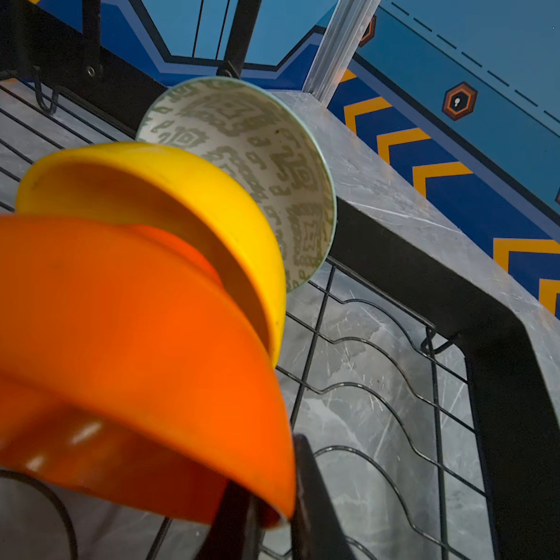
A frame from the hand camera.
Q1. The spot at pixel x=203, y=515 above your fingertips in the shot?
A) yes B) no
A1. B) no

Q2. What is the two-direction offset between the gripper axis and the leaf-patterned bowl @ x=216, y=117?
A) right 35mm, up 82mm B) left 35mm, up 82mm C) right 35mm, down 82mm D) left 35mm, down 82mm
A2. B) left 35mm, up 82mm

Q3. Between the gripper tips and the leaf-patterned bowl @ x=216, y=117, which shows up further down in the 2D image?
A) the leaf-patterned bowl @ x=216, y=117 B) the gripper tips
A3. B) the gripper tips

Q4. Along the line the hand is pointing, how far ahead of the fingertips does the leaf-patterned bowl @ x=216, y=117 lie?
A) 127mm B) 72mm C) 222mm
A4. A) 127mm

